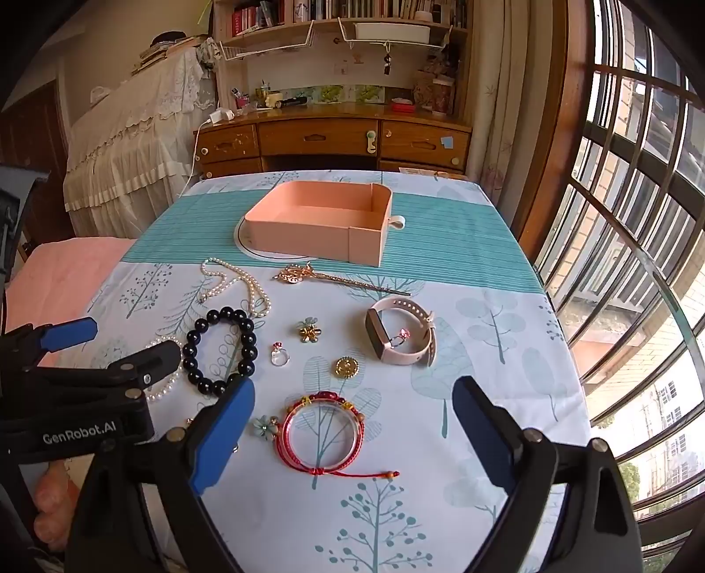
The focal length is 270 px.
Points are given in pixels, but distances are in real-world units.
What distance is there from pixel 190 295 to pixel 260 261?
0.321ft

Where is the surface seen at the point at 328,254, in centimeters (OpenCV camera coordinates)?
(-2.9, -5.8, 31.5)

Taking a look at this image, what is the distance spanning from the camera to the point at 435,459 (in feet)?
0.56

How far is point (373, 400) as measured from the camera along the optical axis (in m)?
0.20

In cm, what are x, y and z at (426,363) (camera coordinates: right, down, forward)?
(6.3, 5.2, 22.6)

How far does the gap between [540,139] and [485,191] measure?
371 millimetres

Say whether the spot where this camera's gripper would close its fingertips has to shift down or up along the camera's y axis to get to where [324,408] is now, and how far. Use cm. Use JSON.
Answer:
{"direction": "down", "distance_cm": 4.6}

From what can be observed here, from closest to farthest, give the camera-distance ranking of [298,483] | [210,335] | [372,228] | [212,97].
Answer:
[298,483] → [210,335] → [372,228] → [212,97]

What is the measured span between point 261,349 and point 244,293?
0.264 feet

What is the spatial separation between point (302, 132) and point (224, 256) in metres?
0.82

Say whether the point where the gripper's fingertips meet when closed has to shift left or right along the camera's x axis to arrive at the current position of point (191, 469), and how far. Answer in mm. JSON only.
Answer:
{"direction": "left", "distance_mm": 49}

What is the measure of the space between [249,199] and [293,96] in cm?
122.3

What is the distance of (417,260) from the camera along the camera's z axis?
1.057ft

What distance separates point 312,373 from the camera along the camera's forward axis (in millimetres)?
220

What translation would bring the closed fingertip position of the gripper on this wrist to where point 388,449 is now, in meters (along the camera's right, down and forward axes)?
(0.024, 0.071, 0.048)

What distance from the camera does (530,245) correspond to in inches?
30.20

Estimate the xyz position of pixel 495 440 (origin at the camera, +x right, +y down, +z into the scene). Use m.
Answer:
(0.047, 0.045, 0.072)

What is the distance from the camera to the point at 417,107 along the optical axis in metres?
1.03

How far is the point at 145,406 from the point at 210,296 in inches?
9.00

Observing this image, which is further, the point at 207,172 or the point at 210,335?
the point at 207,172

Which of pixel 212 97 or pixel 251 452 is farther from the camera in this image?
pixel 212 97

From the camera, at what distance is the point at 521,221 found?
739mm

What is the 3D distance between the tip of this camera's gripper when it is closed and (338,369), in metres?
0.09

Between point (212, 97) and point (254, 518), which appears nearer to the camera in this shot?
point (254, 518)

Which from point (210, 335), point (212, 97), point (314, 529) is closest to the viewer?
point (314, 529)

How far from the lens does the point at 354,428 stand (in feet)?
0.60

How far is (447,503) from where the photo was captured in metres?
0.14
